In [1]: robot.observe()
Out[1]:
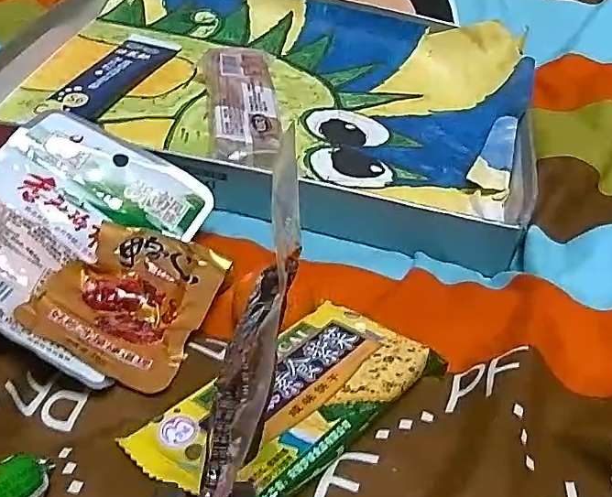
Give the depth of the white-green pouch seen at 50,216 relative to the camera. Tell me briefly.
Maybe 29.0 centimeters.

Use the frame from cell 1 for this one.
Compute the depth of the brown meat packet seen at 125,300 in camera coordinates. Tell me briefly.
Approximately 26.1 centimeters.

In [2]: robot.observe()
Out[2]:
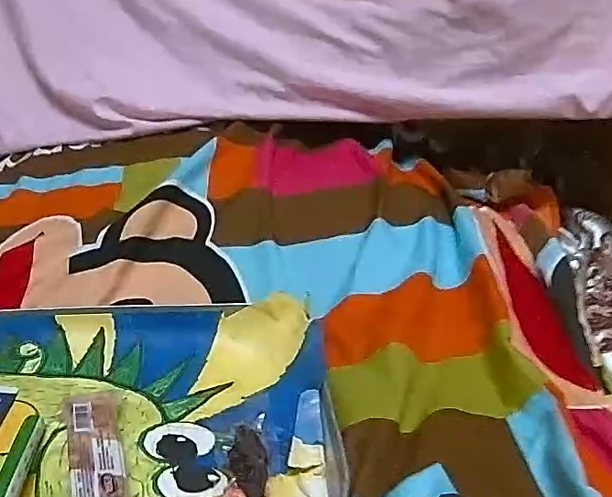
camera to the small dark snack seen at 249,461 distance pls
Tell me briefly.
Close to 47.1 centimeters.

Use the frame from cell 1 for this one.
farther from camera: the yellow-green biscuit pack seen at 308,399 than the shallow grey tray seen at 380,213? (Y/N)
N

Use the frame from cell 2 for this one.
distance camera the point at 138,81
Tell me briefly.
81.6 centimeters, roughly.

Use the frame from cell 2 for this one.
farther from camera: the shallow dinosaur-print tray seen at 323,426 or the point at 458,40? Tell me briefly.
The point at 458,40 lies farther out.

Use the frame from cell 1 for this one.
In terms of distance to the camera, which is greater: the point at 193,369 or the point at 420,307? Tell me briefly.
Farther: the point at 420,307

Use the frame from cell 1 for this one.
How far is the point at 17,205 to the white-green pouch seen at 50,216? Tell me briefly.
I'd say 1.6 centimeters.

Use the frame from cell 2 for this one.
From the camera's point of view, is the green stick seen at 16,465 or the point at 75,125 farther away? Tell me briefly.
The more distant is the point at 75,125.

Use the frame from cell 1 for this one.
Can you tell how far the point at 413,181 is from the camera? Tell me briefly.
I'd say 40.7 centimeters.

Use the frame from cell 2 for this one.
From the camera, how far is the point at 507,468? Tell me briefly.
About 43.8 centimeters from the camera.

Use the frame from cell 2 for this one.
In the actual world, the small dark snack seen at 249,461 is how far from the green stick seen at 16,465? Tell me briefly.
Close to 17.3 centimeters.

